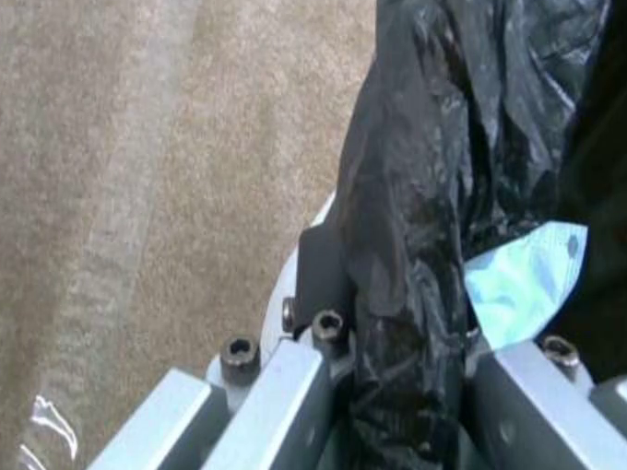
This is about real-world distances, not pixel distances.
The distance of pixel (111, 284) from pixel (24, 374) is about 8.2 centimeters.
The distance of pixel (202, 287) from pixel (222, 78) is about 20.1 centimeters.
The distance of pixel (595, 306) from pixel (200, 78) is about 43.4 centimeters.
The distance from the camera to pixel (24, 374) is 36.0 centimeters.
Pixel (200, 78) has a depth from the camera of 51.8 centimeters.
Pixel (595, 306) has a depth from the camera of 21.8 centimeters.
